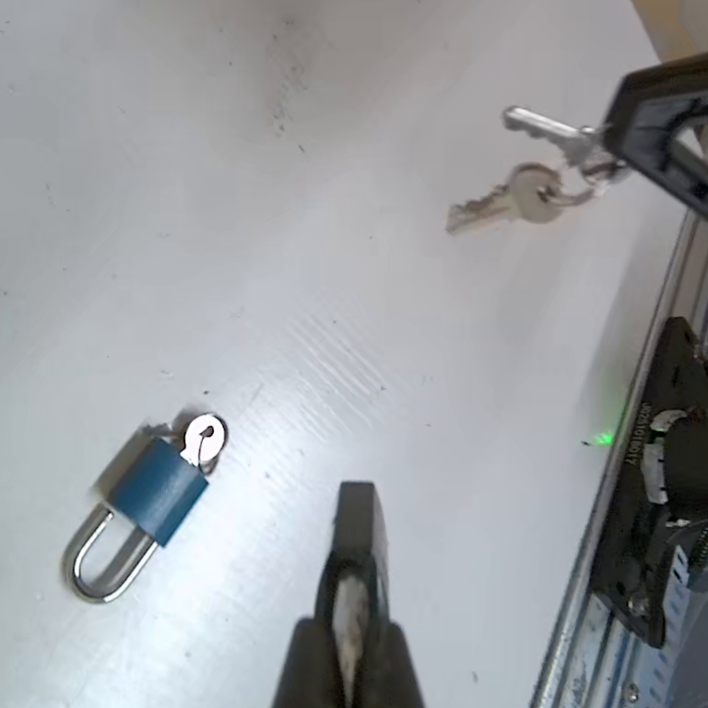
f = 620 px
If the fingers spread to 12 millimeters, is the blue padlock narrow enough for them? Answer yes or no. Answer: no
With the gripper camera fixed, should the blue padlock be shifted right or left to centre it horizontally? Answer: right
